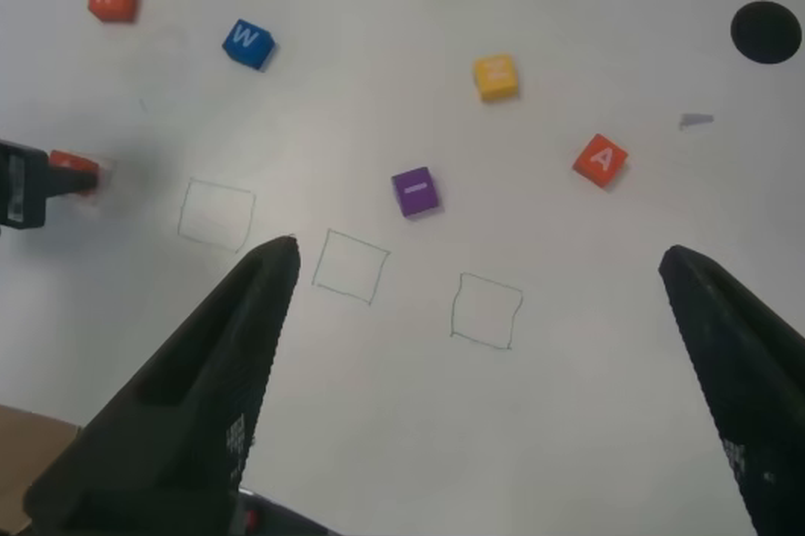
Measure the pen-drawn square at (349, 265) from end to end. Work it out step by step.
Actual span ~ 4.8 cm
Opposite edges: (321, 256), (378, 276)
Span in the image = sqrt((378 - 321)**2 + (276 - 256)**2) = 60 px
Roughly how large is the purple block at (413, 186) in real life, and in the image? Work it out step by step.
Actual span ~ 3.2 cm
Opposite edges: (409, 172), (422, 211)
Span in the image = sqrt((422 - 409)**2 + (211 - 172)**2) = 41 px
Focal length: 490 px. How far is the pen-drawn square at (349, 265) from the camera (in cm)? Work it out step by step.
Depth = focal length * actual span / span in the image = 490 * 4.8 / 60 = 39.2 cm
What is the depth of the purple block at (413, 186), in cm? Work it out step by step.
Depth = focal length * actual span / span in the image = 490 * 3.2 / 41 = 38.2 cm
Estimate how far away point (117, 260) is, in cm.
39.0
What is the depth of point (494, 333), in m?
0.377
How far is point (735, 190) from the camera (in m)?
0.393
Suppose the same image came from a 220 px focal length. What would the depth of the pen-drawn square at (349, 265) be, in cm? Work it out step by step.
Depth = focal length * actual span / span in the image = 220 * 4.8 / 60 = 17.6 cm
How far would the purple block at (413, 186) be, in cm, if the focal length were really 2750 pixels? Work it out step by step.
Depth = focal length * actual span / span in the image = 2750 * 3.2 / 41 = 214.6 cm
